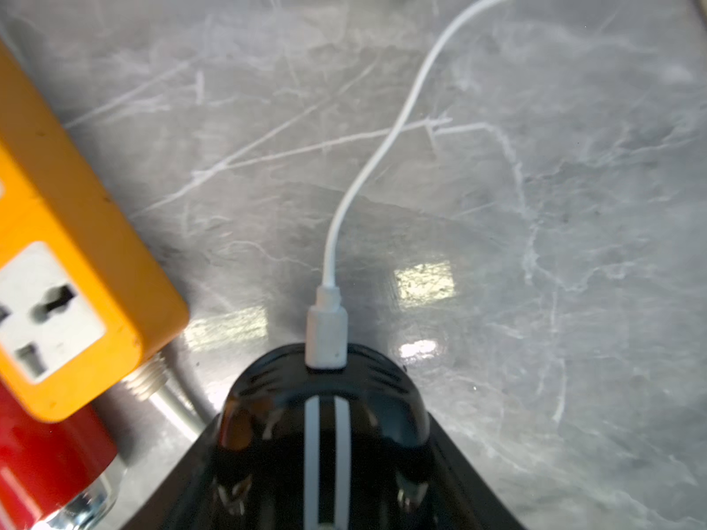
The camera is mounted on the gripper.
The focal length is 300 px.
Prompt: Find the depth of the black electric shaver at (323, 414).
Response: roughly 0.064 m

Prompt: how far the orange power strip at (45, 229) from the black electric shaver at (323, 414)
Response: roughly 0.098 m

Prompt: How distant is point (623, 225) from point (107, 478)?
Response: roughly 0.224 m

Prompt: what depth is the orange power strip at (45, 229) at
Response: roughly 0.081 m

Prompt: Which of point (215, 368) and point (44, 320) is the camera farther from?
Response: point (215, 368)

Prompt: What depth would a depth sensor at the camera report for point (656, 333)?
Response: roughly 0.135 m

